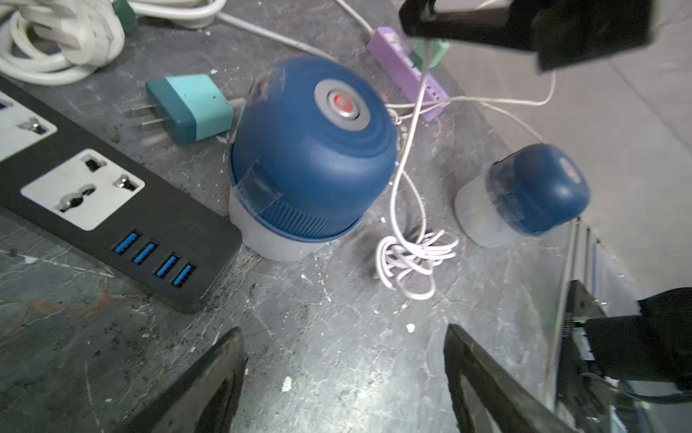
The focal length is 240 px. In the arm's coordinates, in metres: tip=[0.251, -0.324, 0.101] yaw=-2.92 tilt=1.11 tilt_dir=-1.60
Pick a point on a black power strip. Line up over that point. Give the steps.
Black power strip: pixel (73, 185)
Going straight down, the gripper lands at: (287, 358)
Gap right in the image ≈ -0.131 m
Gap up in the image ≈ 0.068 m
Image right, in the arm's axes = (cos(yaw), sin(yaw)) = (cos(-2.92), sin(-2.92)) = (-0.976, -0.220)
Image up, in the arm's axes = (-sin(yaw), cos(yaw)) = (0.220, -0.976)
Move = gap right * image right + gap up * image up = -0.131 * (-0.976, -0.220) + 0.068 * (0.220, -0.976) = (0.143, -0.038) m
Goal = tip + move = (0.251, -0.324) + (0.143, -0.038) = (0.394, -0.362) m
Distance to move = sqrt(0.143^2 + (-0.038)^2) = 0.148 m
Lined up already (within 0.02 m)? 0.148 >= 0.02, so no
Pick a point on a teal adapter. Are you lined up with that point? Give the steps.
Teal adapter: pixel (193, 109)
Going straight down, the gripper lands at: (287, 358)
Gap right in the image ≈ -0.098 m
Gap up in the image ≈ 0.146 m
Image right, in the arm's axes = (cos(yaw), sin(yaw)) = (cos(-2.92), sin(-2.92)) = (-0.976, -0.220)
Image up, in the arm's axes = (-sin(yaw), cos(yaw)) = (0.220, -0.976)
Move = gap right * image right + gap up * image up = -0.098 * (-0.976, -0.220) + 0.146 * (0.220, -0.976) = (0.128, -0.121) m
Goal = tip + move = (0.251, -0.324) + (0.128, -0.121) = (0.379, -0.445) m
Distance to move = sqrt(0.128^2 + (-0.121)^2) = 0.176 m
Lined up (within 0.02 m)? 0.176 >= 0.02, so no
